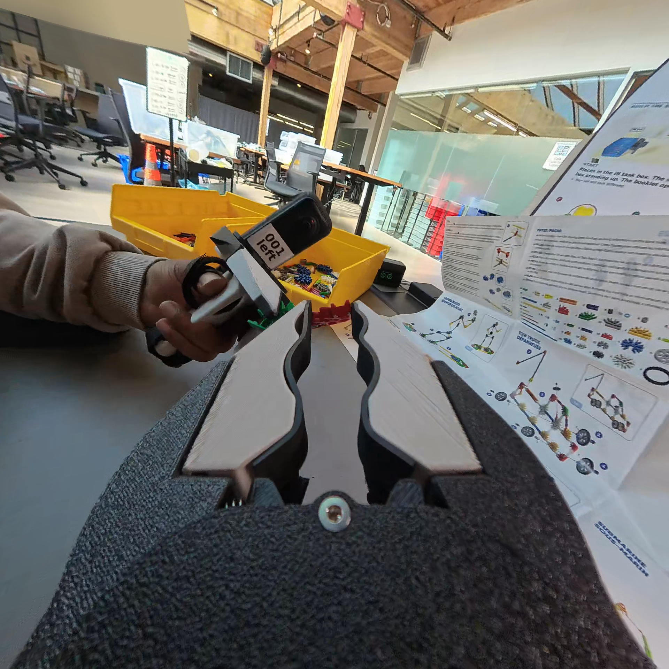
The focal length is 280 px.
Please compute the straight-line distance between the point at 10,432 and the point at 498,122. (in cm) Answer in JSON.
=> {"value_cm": 537.6}
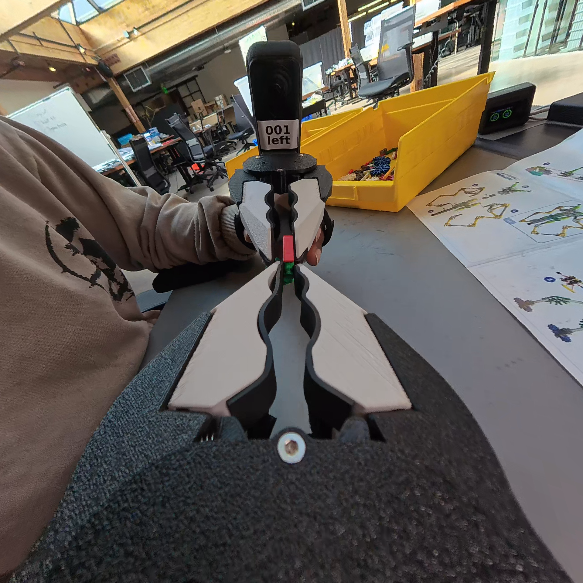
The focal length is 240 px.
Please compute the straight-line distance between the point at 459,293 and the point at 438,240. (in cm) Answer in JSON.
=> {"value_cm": 9.3}
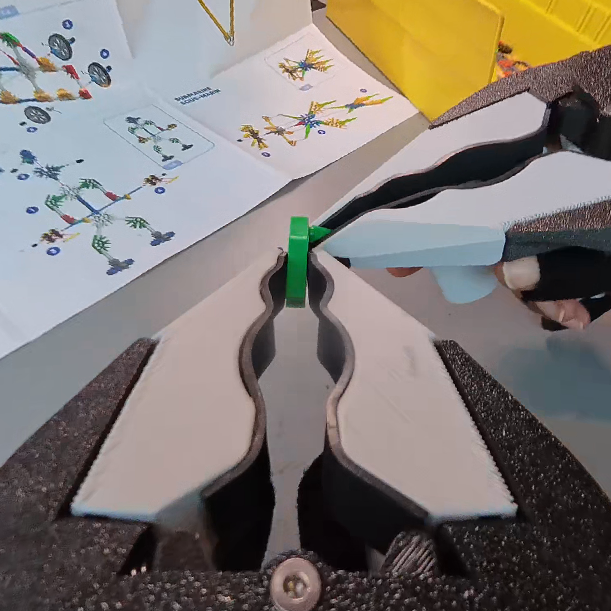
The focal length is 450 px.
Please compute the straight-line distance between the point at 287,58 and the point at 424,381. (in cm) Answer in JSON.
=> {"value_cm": 41.7}
